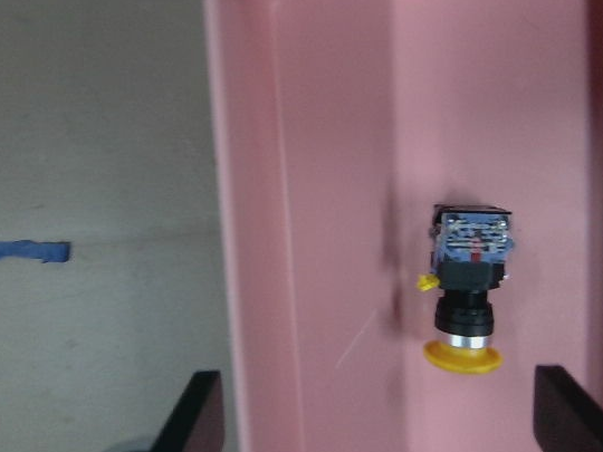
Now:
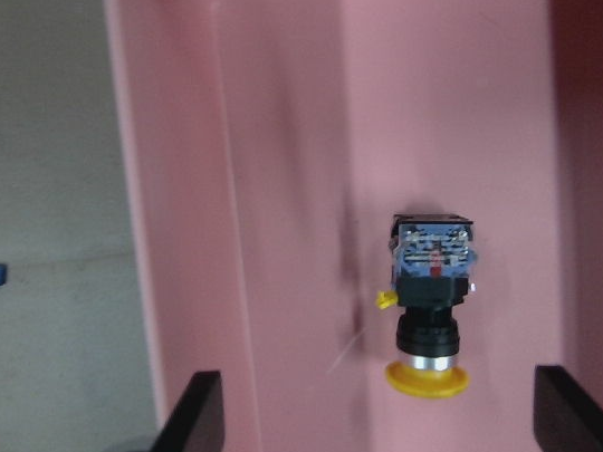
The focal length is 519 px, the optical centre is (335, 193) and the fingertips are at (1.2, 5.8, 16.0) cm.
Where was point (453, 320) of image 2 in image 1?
[489, 303]
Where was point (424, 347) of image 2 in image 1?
[462, 327]
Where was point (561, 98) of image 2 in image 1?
[595, 99]
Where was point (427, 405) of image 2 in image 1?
[462, 380]
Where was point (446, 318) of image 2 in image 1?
[482, 301]
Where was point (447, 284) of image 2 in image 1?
[485, 269]
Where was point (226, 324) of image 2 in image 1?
[278, 301]
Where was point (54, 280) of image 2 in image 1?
[114, 258]
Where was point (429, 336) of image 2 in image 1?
[467, 317]
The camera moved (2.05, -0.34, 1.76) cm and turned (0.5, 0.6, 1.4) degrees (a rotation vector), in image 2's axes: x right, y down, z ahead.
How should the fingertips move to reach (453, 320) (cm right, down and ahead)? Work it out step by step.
Match in image 1: (489, 303)
Lens distortion: small
With the camera's turn undone = (489, 303) rotated by (-0.5, -0.6, -1.4) degrees = (486, 304)
Shift in x = 486 - 453 = 33 px
Pixels from centre = 486 - 335 = 151 px
Depth = (focal length × move right - pixels from centre × move ahead) / shift = (519 × 2.05 - 151 × 1.76) / 33 = (1063.95 - 265.76) / 33 = 798.19 / 33 = 24.2 cm
Right of the camera = (x - centre x) × depth / focal length = (453 - 335) × 24.2 / 519 = 5.5 cm
Down from the camera = (y - centre y) × depth / focal length = (320 - 193) × 24.2 / 519 = 5.9 cm
From the fingertips = (right, down, depth) - fingertips = (5.5, 5.9, 24.2) - (1.2, 5.8, 16.0) = (4.3, 0.1, 8.2) cm
Would closing now pinch that exact spot? no
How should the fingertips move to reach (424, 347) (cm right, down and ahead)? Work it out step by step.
Match in image 1: (462, 327)
Lens distortion: small
With the camera's turn undone = (462, 327) rotated by (-0.5, -0.6, -1.4) degrees = (460, 328)
Shift in x = 460 - 424 = 36 px
Pixels from centre = 460 - 335 = 125 px
Depth = (focal length × move right - pixels from centre × move ahead) / shift = (519 × 2.05 - 125 × 1.76) / 36 = (1063.95 - 220) / 36 = 843.95 / 36 = 23.4 cm
Right of the camera = (x - centre x) × depth / focal length = (424 - 335) × 23.4 / 519 = 4.0 cm
Down from the camera = (y - centre y) × depth / focal length = (347 - 193) × 23.4 / 519 = 6.9 cm
From the fingertips = (right, down, depth) - fingertips = (4.0, 6.9, 23.4) - (1.2, 5.8, 16.0) = (2.8, 1.1, 7.4) cm
Would closing now pinch that exact spot? no
